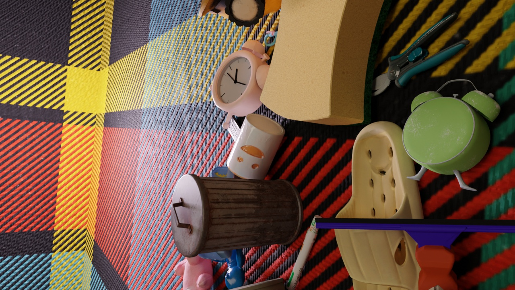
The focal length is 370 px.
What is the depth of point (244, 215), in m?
0.567
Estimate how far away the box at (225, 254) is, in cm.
75.6
